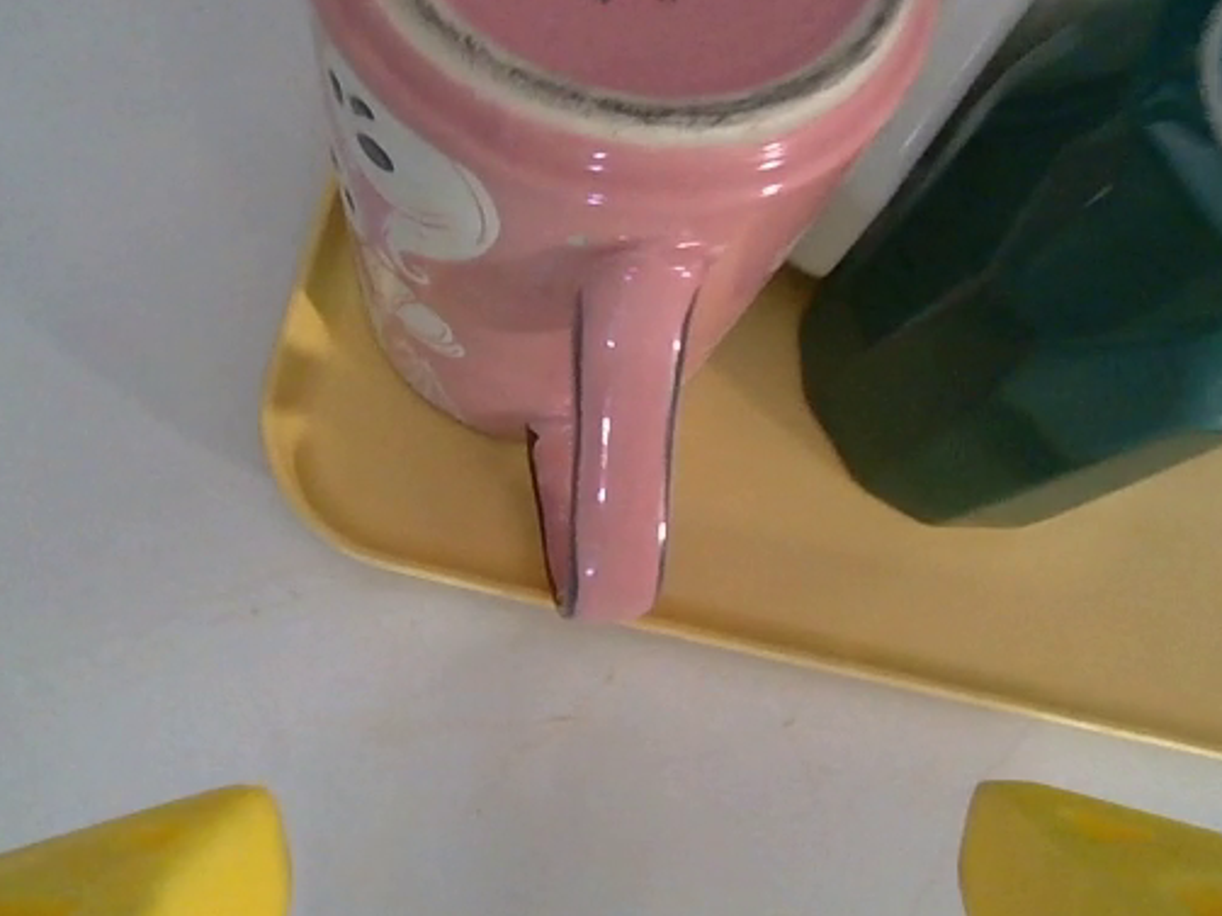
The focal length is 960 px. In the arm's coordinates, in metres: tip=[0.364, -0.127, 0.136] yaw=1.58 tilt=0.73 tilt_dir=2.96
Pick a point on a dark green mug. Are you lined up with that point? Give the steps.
Dark green mug: at (1094, 287)
Spot straight below the gripper: (534, 781)
Gap right in the image ~ 0.078 m
Gap up in the image ~ 0.075 m
Image right, in the arm's axes = (cos(yaw), sin(yaw)) = (cos(1.58), sin(1.58)) = (-0.009, 1.000)
Image up, in the arm's axes = (-sin(yaw), cos(yaw)) = (-1.000, -0.009)
Move = gap right * image right + gap up * image up = 0.078 * (-0.009, 1.000) + 0.075 * (-1.000, -0.009) = (-0.076, 0.077) m
New position = tip + move = (0.364, -0.127) + (-0.076, 0.077) = (0.288, -0.050) m
Length of the move = sqrt((-0.076)**2 + 0.077**2) = 0.108 m
Lined up (within 0.02 m)? 0.108 >= 0.02, so no
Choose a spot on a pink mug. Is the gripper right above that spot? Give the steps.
Pink mug: at (608, 115)
Spot straight below the gripper: (534, 781)
Gap right in the image ~ -0.002 m
Gap up in the image ~ 0.078 m
Image right, in the arm's axes = (cos(yaw), sin(yaw)) = (cos(1.58), sin(1.58)) = (-0.009, 1.000)
Image up, in the arm's axes = (-sin(yaw), cos(yaw)) = (-1.000, -0.009)
Move = gap right * image right + gap up * image up = -0.002 * (-0.009, 1.000) + 0.078 * (-1.000, -0.009) = (-0.078, -0.003) m
New position = tip + move = (0.364, -0.127) + (-0.078, -0.003) = (0.286, -0.130) m
Length of the move = sqrt((-0.078)**2 + (-0.003)**2) = 0.078 m
Lined up (within 0.02 m)? 0.078 >= 0.02, so no
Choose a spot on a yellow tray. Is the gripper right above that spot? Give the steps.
Yellow tray: at (1094, 652)
Spot straight below the gripper: (534, 781)
Gap right in the image ~ 0.134 m
Gap up in the image ~ 0.028 m
Image right, in the arm's axes = (cos(yaw), sin(yaw)) = (cos(1.58), sin(1.58)) = (-0.009, 1.000)
Image up, in the arm's axes = (-sin(yaw), cos(yaw)) = (-1.000, -0.009)
Move = gap right * image right + gap up * image up = 0.134 * (-0.009, 1.000) + 0.028 * (-1.000, -0.009) = (-0.029, 0.134) m
New position = tip + move = (0.364, -0.127) + (-0.029, 0.134) = (0.335, 0.007) m
Length of the move = sqrt((-0.029)**2 + 0.134**2) = 0.137 m
Lined up (within 0.02 m)? 0.137 >= 0.02, so no
